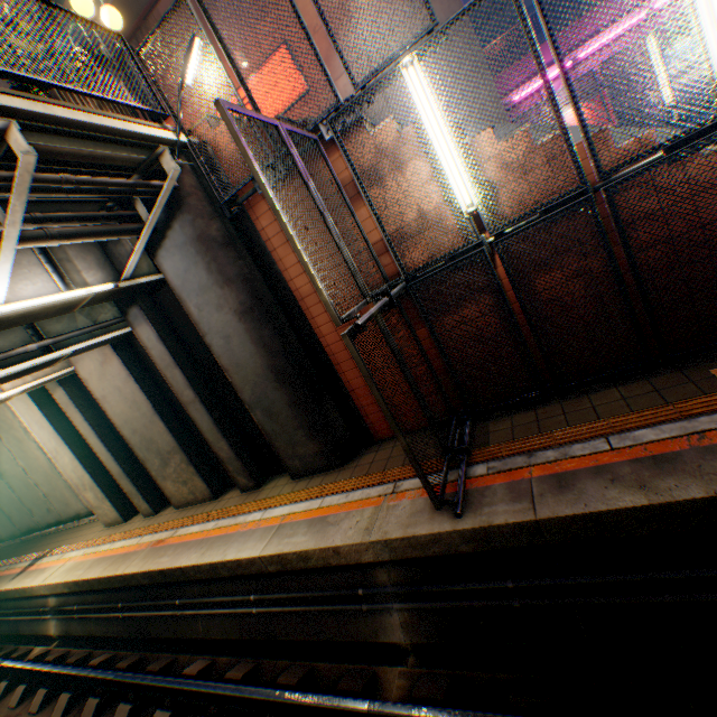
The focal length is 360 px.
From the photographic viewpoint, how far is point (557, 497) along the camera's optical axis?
3.68m

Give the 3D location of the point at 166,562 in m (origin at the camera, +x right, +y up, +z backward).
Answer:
(-3.59, -3.82, -6.70)

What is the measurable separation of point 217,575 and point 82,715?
3.10 metres

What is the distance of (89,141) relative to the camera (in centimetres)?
446

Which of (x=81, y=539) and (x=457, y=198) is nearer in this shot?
(x=457, y=198)

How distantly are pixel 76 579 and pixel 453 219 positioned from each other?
1089 centimetres

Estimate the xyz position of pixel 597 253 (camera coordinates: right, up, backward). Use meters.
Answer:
(3.08, 1.35, -4.61)

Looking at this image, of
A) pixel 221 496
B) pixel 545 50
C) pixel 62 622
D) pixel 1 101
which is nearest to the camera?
pixel 1 101

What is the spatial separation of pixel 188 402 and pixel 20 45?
5.60 m

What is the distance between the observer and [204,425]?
7516mm

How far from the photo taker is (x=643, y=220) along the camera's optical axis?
14.2ft

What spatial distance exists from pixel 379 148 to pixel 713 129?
3672 millimetres

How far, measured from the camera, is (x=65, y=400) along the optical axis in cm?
891

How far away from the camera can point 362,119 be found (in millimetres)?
4941

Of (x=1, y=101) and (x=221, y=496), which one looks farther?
(x=221, y=496)

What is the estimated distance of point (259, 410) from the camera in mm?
6840

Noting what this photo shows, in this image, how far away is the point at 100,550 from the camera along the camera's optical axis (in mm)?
9117

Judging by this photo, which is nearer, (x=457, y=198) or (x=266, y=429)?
(x=457, y=198)

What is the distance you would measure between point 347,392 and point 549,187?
14.3ft

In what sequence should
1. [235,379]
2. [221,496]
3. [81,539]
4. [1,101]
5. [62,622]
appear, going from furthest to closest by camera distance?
[81,539]
[62,622]
[221,496]
[235,379]
[1,101]

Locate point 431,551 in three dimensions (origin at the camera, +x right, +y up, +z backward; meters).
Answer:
(0.86, -2.27, -4.21)

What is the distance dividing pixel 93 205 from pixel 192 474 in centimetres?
577

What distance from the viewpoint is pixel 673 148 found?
3887 millimetres
